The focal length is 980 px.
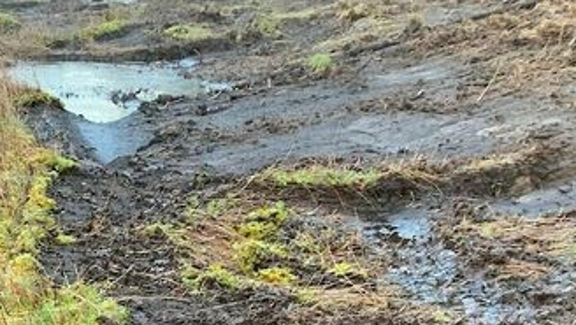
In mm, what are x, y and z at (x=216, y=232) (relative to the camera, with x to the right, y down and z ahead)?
(-448, 446, 6282)

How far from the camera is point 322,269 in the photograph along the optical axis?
5650mm

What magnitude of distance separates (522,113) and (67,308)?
14.0ft

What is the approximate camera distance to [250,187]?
23.9 ft

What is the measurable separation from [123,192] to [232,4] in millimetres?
9860

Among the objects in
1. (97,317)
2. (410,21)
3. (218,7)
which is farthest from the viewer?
(218,7)

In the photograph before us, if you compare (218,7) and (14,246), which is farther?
(218,7)

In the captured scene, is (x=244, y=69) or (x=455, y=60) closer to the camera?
(x=455, y=60)

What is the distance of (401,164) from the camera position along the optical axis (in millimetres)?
7274

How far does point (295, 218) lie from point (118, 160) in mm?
2625

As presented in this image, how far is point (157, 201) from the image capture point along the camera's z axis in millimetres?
7210

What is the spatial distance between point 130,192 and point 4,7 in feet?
42.3

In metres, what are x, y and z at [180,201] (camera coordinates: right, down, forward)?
(-0.77, 0.28, 7.12)

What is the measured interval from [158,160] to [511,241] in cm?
376

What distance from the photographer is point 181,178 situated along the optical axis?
7.87 m

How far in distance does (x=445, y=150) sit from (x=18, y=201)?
3.15 m

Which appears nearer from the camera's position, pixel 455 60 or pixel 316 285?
pixel 316 285

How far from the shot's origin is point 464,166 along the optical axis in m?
7.10

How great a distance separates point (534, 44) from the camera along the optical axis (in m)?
8.99

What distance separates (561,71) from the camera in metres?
8.16

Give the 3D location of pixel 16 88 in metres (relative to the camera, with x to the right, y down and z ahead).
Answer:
(-2.75, -0.75, 10.21)

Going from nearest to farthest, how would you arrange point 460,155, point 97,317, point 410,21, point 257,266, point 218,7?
1. point 97,317
2. point 257,266
3. point 460,155
4. point 410,21
5. point 218,7

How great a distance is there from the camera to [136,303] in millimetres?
5148
